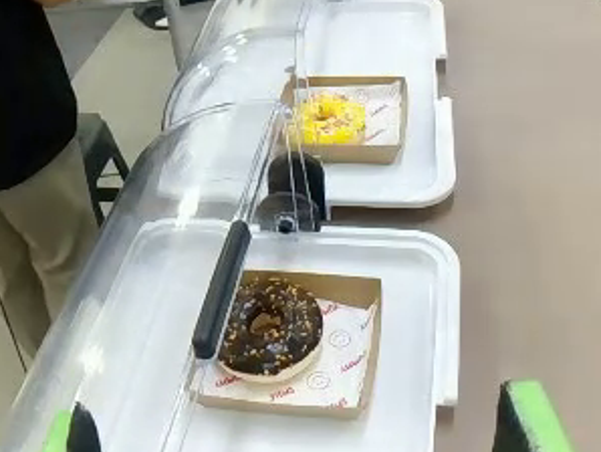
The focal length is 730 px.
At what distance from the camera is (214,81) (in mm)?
635

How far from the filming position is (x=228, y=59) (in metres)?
0.650

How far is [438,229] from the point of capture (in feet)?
2.274

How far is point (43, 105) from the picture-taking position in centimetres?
96.9

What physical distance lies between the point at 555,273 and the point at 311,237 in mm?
226

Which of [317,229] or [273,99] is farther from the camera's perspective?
[317,229]

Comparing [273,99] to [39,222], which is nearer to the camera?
[273,99]

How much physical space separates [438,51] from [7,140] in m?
0.591

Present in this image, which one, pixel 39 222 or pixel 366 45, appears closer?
pixel 366 45

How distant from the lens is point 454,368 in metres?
0.542

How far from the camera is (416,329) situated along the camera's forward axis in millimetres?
593

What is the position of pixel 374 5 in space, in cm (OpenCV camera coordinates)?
(10.9, -31.4, 101.3)

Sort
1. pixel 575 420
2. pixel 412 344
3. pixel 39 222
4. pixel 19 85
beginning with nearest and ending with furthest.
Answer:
pixel 575 420 < pixel 412 344 < pixel 19 85 < pixel 39 222

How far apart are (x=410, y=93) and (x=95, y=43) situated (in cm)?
230.0

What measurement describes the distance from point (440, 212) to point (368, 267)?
0.112 meters

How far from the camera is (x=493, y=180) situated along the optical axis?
0.739 m

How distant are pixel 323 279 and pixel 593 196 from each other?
303 mm

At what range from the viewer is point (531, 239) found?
673mm

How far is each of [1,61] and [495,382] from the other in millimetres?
718

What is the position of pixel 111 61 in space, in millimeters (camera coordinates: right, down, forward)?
(-728, -638, 2726)

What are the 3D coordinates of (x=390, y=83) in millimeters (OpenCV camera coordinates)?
(106, -164, 836)

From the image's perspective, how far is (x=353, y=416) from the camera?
0.521 meters

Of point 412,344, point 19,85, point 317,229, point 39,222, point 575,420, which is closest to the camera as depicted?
point 575,420
